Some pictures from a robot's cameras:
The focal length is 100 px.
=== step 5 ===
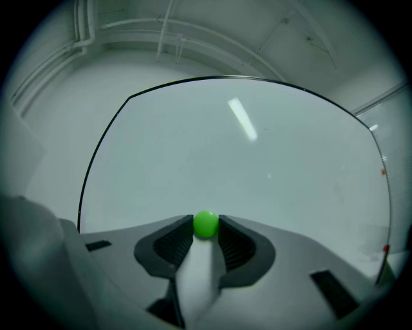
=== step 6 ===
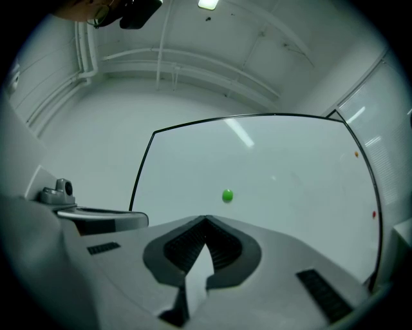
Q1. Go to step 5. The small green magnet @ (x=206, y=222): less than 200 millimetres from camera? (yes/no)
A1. yes

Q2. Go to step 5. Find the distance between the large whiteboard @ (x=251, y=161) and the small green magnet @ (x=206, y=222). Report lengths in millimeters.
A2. Measured point to point, the large whiteboard @ (x=251, y=161) and the small green magnet @ (x=206, y=222) are 96 millimetres apart.

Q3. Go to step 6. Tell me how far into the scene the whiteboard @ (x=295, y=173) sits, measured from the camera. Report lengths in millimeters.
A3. Along the camera's viewing axis, the whiteboard @ (x=295, y=173) is 244 millimetres out.

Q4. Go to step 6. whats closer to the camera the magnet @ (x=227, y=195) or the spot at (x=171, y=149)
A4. For the magnet @ (x=227, y=195) versus the spot at (x=171, y=149), closer to the camera is the magnet @ (x=227, y=195).

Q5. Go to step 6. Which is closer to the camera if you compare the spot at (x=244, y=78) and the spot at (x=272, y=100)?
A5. The nearer to the camera, of the spot at (x=244, y=78) and the spot at (x=272, y=100), is the spot at (x=244, y=78).

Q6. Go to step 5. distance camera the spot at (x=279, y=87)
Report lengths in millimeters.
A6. Relative to the camera, the spot at (x=279, y=87) sits at a depth of 181 millimetres.

